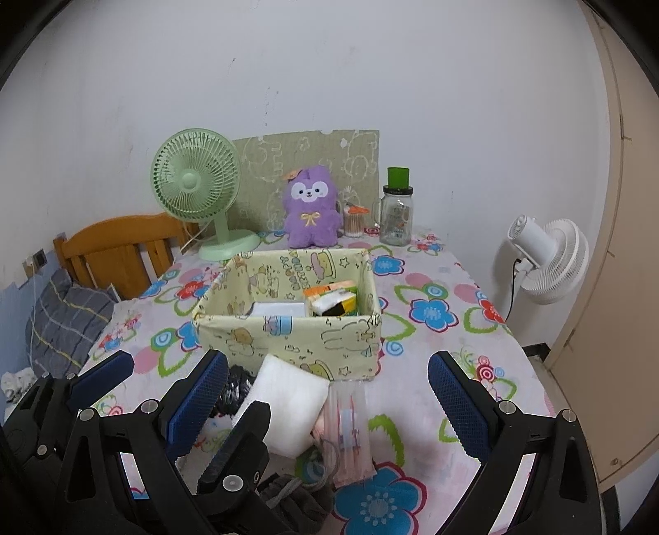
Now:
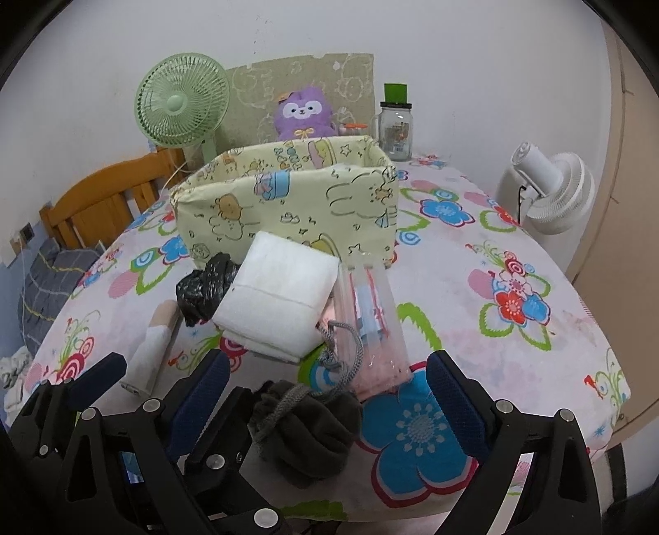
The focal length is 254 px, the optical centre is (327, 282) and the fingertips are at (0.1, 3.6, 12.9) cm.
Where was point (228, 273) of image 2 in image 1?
[243, 384]
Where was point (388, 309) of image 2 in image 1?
[362, 429]
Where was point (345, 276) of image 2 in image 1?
[333, 398]
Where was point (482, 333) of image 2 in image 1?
[439, 439]
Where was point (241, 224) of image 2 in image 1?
[252, 347]
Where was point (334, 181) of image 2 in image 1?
[328, 328]
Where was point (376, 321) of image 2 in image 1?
[352, 439]
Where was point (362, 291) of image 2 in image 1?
[345, 414]
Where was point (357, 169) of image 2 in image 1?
[347, 317]
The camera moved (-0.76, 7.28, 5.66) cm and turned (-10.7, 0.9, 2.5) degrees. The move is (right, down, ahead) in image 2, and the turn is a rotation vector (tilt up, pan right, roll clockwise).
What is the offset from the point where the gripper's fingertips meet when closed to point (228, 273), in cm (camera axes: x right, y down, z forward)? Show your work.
In image 1: (243, 384)
Lens distortion: too large to triangulate
Estimated depth: about 19.7 cm
Right of the camera: about -8.1 cm
Down from the camera: about -0.7 cm
Offset = (right, down, depth) - fingertips = (-8.1, -0.7, 19.7) - (0.1, 3.6, 12.9) = (-8.2, -4.3, 6.8) cm
Is that point where the fingertips would close? no
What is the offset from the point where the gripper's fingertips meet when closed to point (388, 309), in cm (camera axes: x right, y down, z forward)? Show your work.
In image 1: (362, 429)
Lens distortion: too large to triangulate
Estimated depth: about 15.5 cm
Right of the camera = (x - centre x) * depth / focal length = (388 - 327) * 15.5 / 254 = 3.7 cm
Down from the camera = (y - centre y) * depth / focal length = (309 - 282) * 15.5 / 254 = 1.6 cm
Offset = (right, down, depth) - fingertips = (3.7, 1.6, 15.5) - (0.1, 3.6, 12.9) = (3.6, -2.0, 2.6) cm
Is that point where the fingertips would close? no
